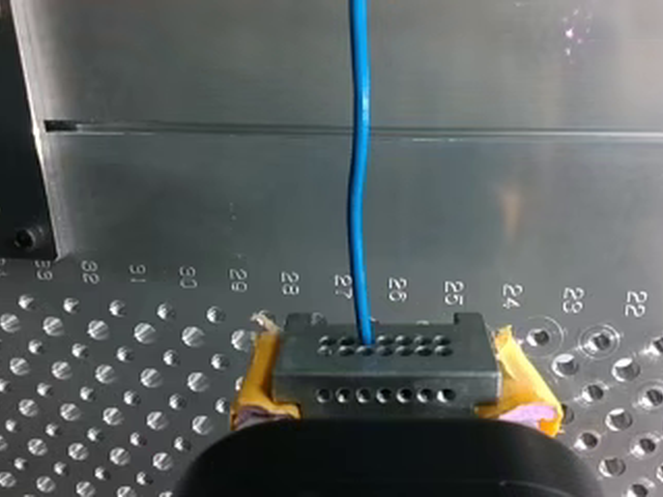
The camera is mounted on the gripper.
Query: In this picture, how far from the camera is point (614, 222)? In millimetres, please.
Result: About 196 mm.
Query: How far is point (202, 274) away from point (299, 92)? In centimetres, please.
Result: My estimate is 7.8 cm.
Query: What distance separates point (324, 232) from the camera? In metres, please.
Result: 0.221 m.
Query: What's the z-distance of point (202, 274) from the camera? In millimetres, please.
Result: About 238 mm.
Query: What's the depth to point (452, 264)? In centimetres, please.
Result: The depth is 21.3 cm.
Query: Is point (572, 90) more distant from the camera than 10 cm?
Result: yes
